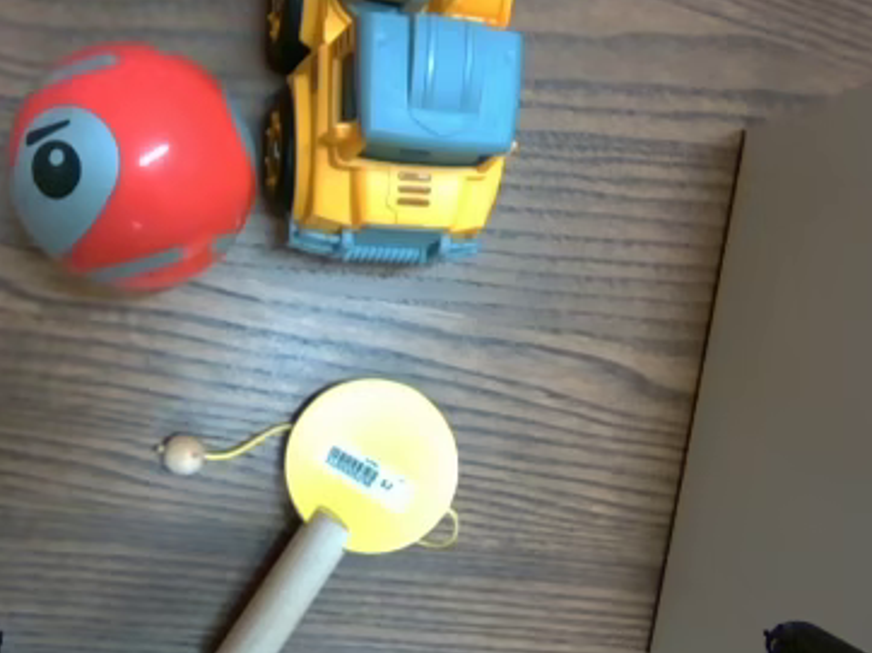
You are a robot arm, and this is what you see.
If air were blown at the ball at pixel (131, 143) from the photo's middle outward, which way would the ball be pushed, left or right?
left

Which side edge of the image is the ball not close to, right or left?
right

